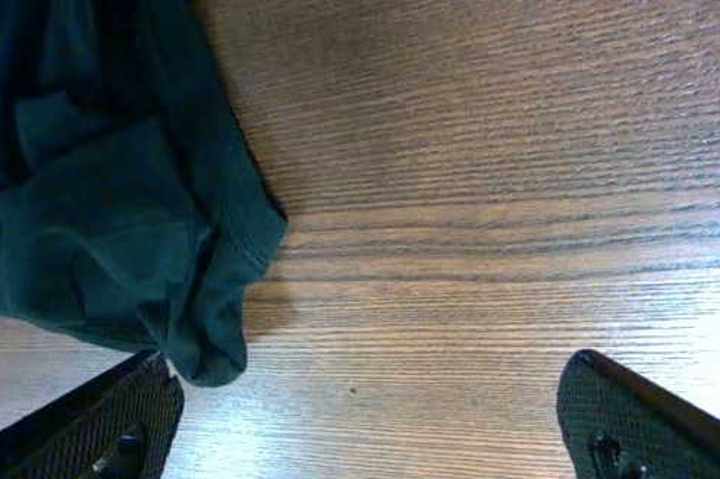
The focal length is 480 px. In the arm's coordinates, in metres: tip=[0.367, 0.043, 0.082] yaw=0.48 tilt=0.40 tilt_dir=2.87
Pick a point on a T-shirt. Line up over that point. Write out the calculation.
T-shirt: pixel (96, 224)
Going straight down, the gripper lands at: (441, 315)
Offset right in the picture ≈ -0.119 m
Offset up in the picture ≈ 0.035 m
Picture right, in the arm's axes = (cos(yaw), sin(yaw)) = (cos(0.48), sin(0.48)) = (0.887, 0.462)
Picture up, in the arm's axes = (-sin(yaw), cos(yaw)) = (-0.462, 0.887)
Move = offset right × picture right + offset up × picture up = -0.119 × (0.887, 0.462) + 0.035 × (-0.462, 0.887) = (-0.122, -0.024) m
Goal = tip + move = (0.367, 0.043) + (-0.122, -0.024) = (0.245, 0.019) m
Distance to move = √((-0.122)² + (-0.024)²) = 0.124 m
Already lined up (within 0.02 m)? 0.124 ≥ 0.02, so no
